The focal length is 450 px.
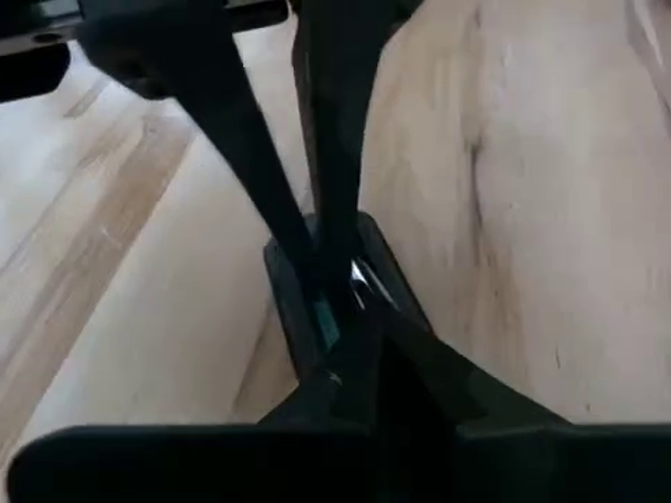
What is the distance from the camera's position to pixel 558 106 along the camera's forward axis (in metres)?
0.198

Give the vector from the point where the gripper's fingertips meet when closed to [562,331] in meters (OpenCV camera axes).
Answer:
(0.055, 0.005, 0.023)

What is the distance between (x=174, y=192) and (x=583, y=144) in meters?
0.177

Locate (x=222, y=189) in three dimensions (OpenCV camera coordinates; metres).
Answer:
(-0.050, -0.028, 0.204)

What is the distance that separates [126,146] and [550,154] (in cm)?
20.8

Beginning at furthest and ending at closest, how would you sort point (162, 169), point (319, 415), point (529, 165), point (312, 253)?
point (162, 169), point (529, 165), point (312, 253), point (319, 415)

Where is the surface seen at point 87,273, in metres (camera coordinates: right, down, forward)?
(-0.100, 0.009, 0.185)

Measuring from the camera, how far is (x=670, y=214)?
151 mm

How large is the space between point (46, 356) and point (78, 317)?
0.017 meters

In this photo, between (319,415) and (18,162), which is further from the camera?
(18,162)

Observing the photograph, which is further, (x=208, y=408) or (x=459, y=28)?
(x=459, y=28)

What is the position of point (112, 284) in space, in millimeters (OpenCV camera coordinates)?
(-87, 13, 178)

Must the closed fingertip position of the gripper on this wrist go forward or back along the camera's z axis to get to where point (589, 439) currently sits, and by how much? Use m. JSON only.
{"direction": "back", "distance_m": 0.075}

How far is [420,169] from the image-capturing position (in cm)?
18.8

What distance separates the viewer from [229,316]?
15.8 cm

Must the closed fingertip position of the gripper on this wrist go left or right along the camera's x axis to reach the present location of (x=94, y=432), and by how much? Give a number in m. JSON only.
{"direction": "left", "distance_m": 0.030}

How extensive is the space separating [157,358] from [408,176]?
0.117 meters

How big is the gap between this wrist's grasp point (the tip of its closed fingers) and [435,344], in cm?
2.7

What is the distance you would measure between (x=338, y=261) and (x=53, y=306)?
12.1cm

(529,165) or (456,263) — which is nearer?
(456,263)

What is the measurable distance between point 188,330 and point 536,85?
18.7cm

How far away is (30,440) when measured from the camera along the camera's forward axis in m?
0.143

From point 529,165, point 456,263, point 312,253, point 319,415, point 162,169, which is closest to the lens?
point 319,415

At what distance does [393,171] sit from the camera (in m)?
0.190

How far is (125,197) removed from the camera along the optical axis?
213 millimetres

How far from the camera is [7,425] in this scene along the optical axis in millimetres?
146

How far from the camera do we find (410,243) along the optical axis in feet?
0.537
